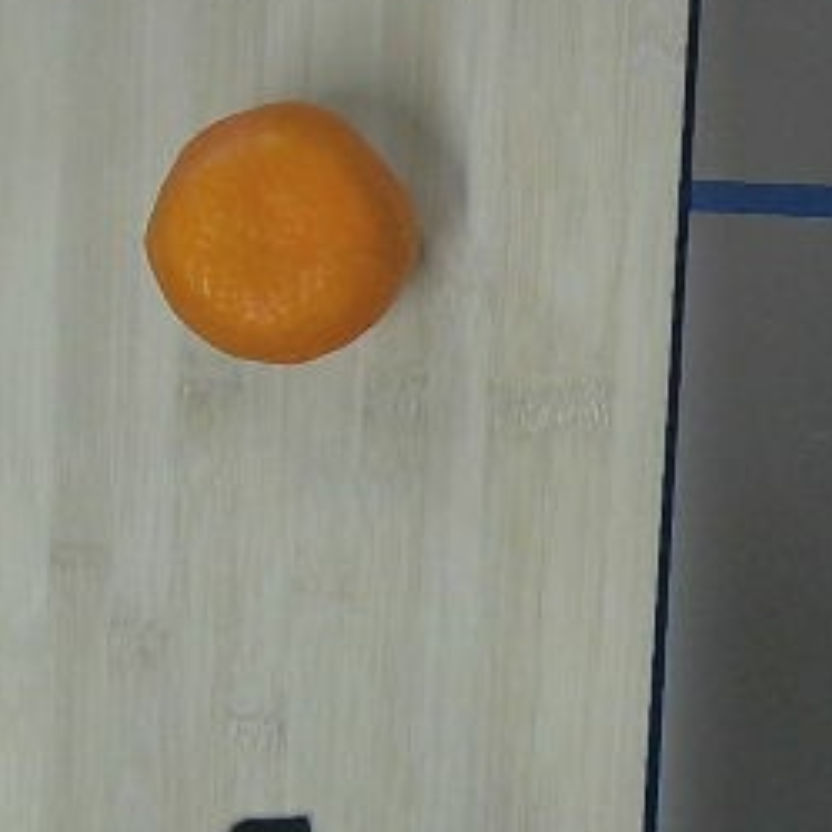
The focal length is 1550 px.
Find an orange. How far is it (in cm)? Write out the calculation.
Pixel: (279, 232)
Opposite edges: (196, 134), (361, 335)
Size in pixels = sqrt((361 - 196)**2 + (335 - 134)**2) = 260 px
True size ~ 7.1 cm
Depth = focal length * true size / size in pixels = 1550 * 7.1 / 260 = 42.3 cm
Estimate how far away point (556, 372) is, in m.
0.483
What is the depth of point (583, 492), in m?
0.485
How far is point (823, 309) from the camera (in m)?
0.487
